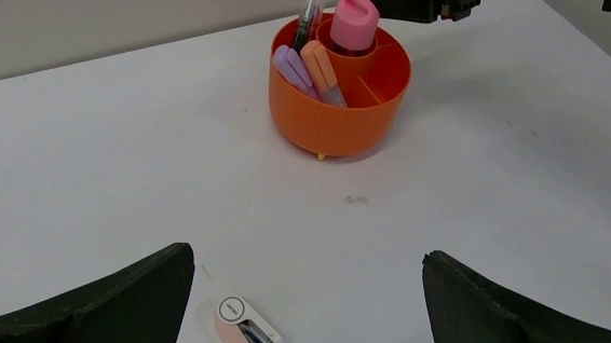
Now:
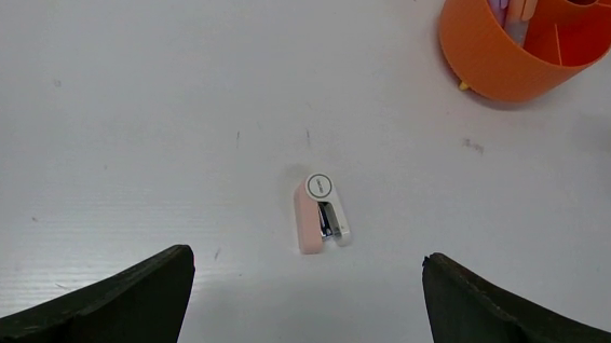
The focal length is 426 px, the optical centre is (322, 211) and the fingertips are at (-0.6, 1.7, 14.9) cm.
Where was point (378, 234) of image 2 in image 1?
[311, 322]
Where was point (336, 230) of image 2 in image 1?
[268, 341]
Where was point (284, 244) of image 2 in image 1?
out of view
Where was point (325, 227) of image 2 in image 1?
out of view
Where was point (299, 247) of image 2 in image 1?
out of view
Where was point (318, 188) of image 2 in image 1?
[232, 311]
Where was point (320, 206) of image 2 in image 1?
[241, 327]
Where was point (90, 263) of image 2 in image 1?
out of view
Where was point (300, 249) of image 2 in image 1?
out of view
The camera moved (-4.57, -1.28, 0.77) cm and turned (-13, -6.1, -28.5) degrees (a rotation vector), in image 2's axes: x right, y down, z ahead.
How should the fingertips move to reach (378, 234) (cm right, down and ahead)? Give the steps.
In image 1: (311, 322)
Lens distortion: small
With the camera's turn undone = (311, 322) rotated by (13, 6.1, 28.5) degrees = (328, 219)
Disparity in x = 328 - 378 = -50 px
Pixels from centre = 328 - 322 = 6 px
Depth = (focal length · move right - pixels from centre · move ahead) / disparity = (426 · (-4.57) - 6 · 0.77) / (-50) = (-1946.82 - 4.62) / (-50) = -1951.44 / (-50) = 39.0 cm
Right of the camera = (x - centre x) · depth / focal length = (378 - 322) · 39.0 / 426 = 5.1 cm
Down from the camera = (y - centre y) · depth / focal length = (234 - 211) · 39.0 / 426 = 2.1 cm
From the fingertips = (right, down, depth) - fingertips = (5.1, 2.1, 39.0) - (-0.6, 1.7, 14.9) = (5.7, 0.4, 24.1) cm
Between the fingers? no
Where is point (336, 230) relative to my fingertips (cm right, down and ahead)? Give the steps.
In image 1: (268, 341)
Lens distortion: small
With the camera's turn undone = (268, 341) rotated by (13, 6.1, 28.5) degrees = (283, 215)
Disparity in x = 283 - 336 = -53 px
Pixels from centre = 283 - 322 = -39 px
Depth = (focal length · move right - pixels from centre · move ahead) / disparity = (426 · (-4.57) - (-39) · 0.77) / (-53) = (-1946.82 - (-30.03)) / (-53) = -1916.79 / (-53) = 36.2 cm
Right of the camera = (x - centre x) · depth / focal length = (336 - 322) · 36.2 / 426 = 1.2 cm
Down from the camera = (y - centre y) · depth / focal length = (230 - 211) · 36.2 / 426 = 1.6 cm
From the fingertips = (right, down, depth) - fingertips = (1.2, 1.6, 36.2) - (-0.6, 1.7, 14.9) = (1.8, -0.1, 21.3) cm
Between the fingers? no
